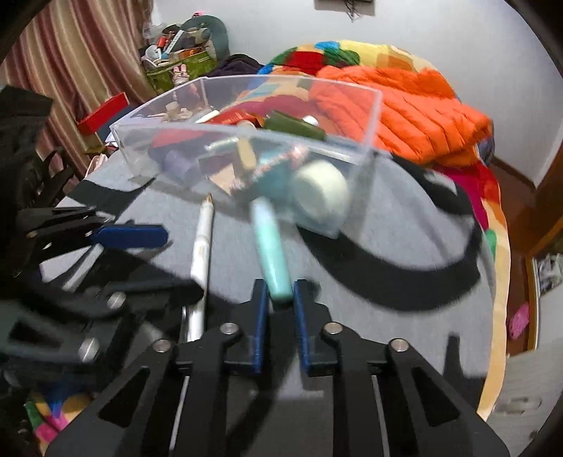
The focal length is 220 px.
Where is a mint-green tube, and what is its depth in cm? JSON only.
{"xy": [270, 246], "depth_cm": 13.0}
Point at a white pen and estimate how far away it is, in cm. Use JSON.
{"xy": [202, 243], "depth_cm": 14.8}
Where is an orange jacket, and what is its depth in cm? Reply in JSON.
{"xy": [415, 105], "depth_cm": 33.3}
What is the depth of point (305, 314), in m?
0.091
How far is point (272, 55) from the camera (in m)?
1.311
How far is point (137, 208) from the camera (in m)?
0.188
